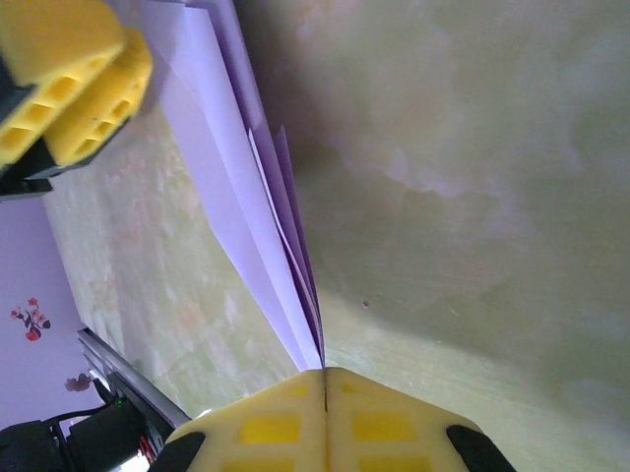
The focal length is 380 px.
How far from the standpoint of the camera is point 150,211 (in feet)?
0.81

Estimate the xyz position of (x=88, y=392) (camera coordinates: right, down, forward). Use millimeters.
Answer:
(-411, 280, 678)

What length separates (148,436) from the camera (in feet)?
1.31

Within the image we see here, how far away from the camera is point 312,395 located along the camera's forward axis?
0.248ft

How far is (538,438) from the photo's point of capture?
0.301 feet

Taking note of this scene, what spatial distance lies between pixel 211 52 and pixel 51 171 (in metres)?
0.09

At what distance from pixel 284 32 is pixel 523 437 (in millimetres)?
131

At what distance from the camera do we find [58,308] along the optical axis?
0.64m

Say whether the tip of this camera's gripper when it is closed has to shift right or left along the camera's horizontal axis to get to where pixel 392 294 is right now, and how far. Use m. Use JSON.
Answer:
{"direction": "right", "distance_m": 0.020}

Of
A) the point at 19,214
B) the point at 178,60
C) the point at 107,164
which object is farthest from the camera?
the point at 19,214

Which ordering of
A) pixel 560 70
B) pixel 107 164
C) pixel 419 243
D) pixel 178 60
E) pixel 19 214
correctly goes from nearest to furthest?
pixel 560 70, pixel 419 243, pixel 178 60, pixel 107 164, pixel 19 214

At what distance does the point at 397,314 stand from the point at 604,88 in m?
0.07

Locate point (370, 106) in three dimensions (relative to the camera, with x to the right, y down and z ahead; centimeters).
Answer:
(1.4, -3.5, 10.2)

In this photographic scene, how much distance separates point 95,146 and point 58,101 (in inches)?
1.98

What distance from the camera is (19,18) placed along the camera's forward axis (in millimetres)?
109

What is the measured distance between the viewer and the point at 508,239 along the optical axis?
0.09 meters

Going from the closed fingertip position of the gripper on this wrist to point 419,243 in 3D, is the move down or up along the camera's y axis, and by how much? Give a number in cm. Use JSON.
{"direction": "up", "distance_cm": 3.5}

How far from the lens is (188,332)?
254 millimetres

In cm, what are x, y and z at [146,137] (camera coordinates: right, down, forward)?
(-9.8, -5.7, 21.8)

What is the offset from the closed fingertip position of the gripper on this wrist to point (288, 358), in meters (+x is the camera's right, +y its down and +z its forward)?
(-0.014, 0.017, 0.075)

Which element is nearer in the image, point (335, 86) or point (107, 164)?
point (335, 86)

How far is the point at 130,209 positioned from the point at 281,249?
0.20m

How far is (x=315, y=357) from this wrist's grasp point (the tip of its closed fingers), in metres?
0.02

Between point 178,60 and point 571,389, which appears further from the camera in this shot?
point 178,60

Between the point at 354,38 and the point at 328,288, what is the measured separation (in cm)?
7.9

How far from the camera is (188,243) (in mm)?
213

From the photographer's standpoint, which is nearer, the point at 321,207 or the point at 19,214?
the point at 321,207
